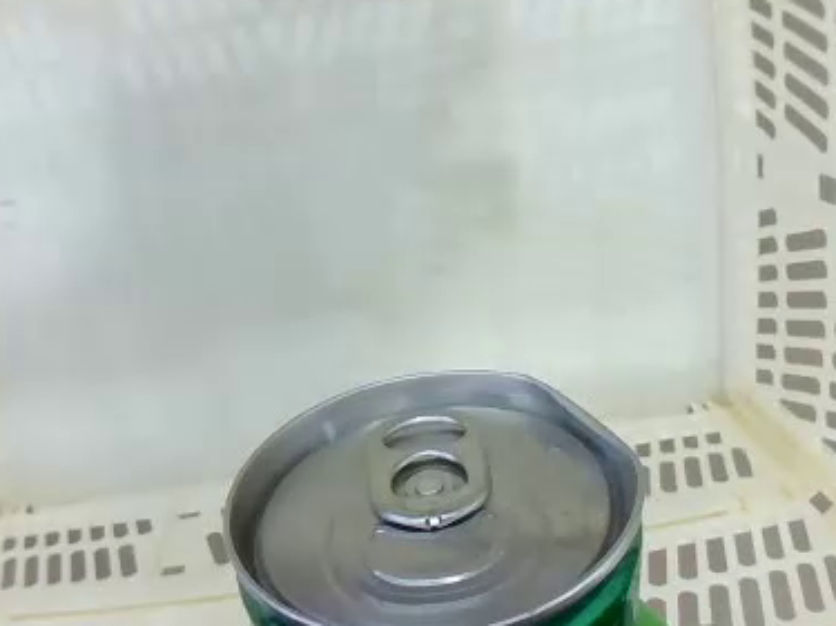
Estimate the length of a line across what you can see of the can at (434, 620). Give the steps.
Real size ≈ 5.1 cm
Edge pixels: (253, 620), (632, 620)
Size in pixels = 632 - 253 = 379 px
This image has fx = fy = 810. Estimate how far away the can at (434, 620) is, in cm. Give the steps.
Distance from the camera = focal length * real size / size in pixels = 810 * 5.1 / 379 = 10.9 cm
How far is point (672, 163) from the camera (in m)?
0.328
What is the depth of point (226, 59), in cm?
29.7
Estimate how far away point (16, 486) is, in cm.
35.8
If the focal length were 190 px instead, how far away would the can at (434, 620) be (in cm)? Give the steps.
Distance from the camera = focal length * real size / size in pixels = 190 * 5.1 / 379 = 2.6 cm
